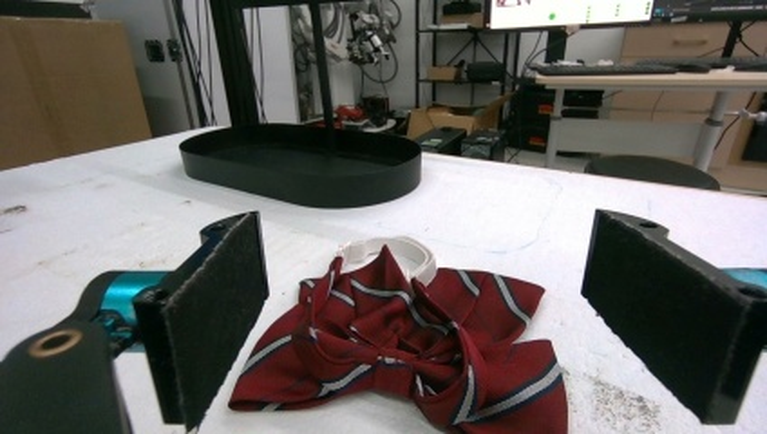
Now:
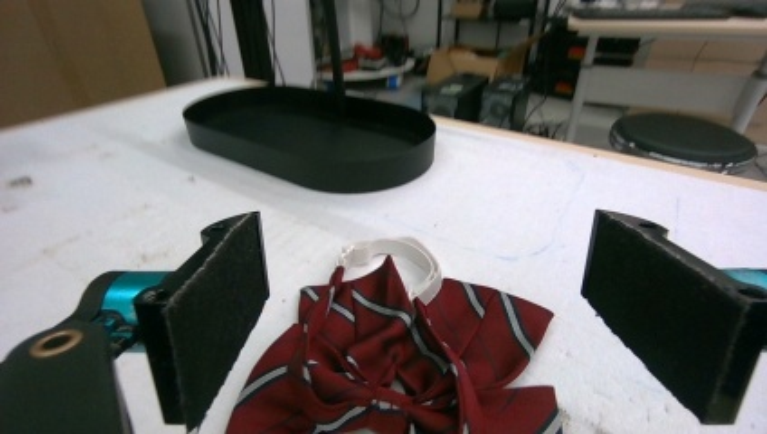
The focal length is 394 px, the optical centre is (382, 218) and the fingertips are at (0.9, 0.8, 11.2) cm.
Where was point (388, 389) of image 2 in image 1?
[392, 350]
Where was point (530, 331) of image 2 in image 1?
[524, 305]
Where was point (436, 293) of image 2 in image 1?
[432, 280]
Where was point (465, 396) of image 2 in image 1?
[469, 347]
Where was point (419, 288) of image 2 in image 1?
[416, 272]
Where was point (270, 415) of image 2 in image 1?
[276, 380]
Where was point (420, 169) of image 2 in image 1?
[409, 186]
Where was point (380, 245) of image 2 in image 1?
[376, 242]
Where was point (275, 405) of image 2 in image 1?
[281, 372]
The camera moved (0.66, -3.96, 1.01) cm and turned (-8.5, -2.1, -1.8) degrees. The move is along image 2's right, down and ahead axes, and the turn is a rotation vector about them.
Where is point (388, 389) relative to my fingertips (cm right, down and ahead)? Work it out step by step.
Same point in image 1: (392, 350)
Lens distortion: small
With the camera's turn undone = (392, 350) rotated by (8.5, 2.1, 1.8) degrees = (403, 288)
Parallax in y = 288 - 389 = -101 px
Pixels from centre = 288 - 218 = 70 px
Depth = (focal length * move down - pixels from centre * move ahead) / parallax = (394 * (-3.96) - 70 * 1.01) / (-101) = (-1560.24 - 70.7) / (-101) = -1630.94 / (-101) = 16.1 cm
Right of the camera = (x - centre x) * depth / focal length = (388 - 382) * 16.1 / 394 = 0.2 cm
Down from the camera = (y - centre y) * depth / focal length = (389 - 218) * 16.1 / 394 = 7.0 cm
From the fingertips = (right, down, depth) - fingertips = (0.2, 7.0, 16.1) - (0.9, 0.8, 11.2) = (-0.7, 6.2, 4.9) cm
Would closing now pinch that exact spot? no
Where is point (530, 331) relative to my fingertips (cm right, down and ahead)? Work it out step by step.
Same point in image 1: (524, 305)
Lens distortion: small
With the camera's turn undone = (524, 305) rotated by (8.5, 2.1, 1.8) degrees = (535, 251)
Parallax in y = 251 - 331 = -80 px
Pixels from centre = 251 - 218 = 33 px
Depth = (focal length * move down - pixels from centre * move ahead) / parallax = (394 * (-3.96) - 33 * 1.01) / (-80) = (-1560.24 - 33.33) / (-80) = -1593.57 / (-80) = 19.9 cm
Right of the camera: about 7.6 cm
Down from the camera: about 5.8 cm
From the fingertips = (right, down, depth) - fingertips = (7.6, 5.8, 19.9) - (0.9, 0.8, 11.2) = (6.7, 5.0, 8.7) cm
Would closing now pinch that exact spot? no
